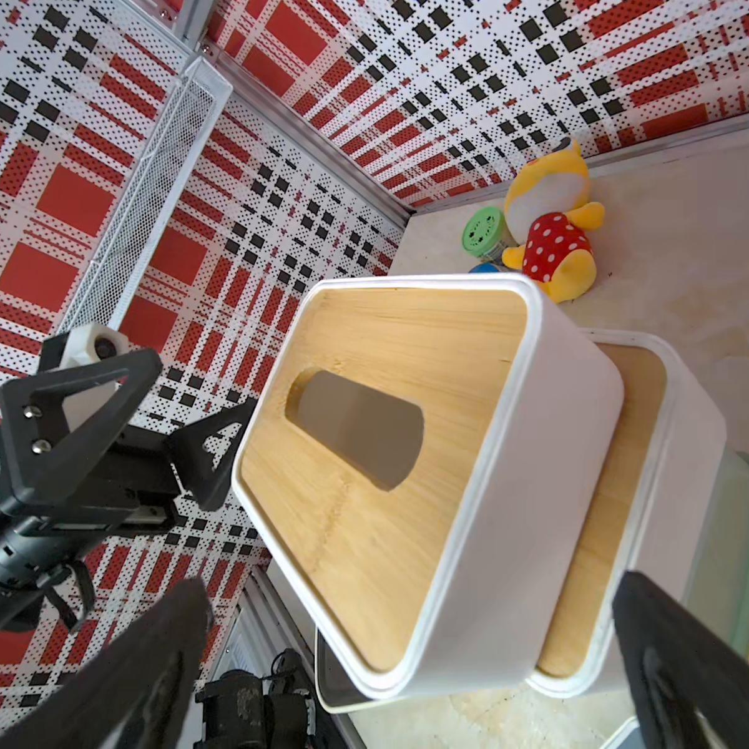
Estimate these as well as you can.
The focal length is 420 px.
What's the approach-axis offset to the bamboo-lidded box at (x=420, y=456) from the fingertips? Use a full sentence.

The bamboo-lidded box at (x=420, y=456) lies ahead of the gripper tips, along the gripper axis, by 0.05m.

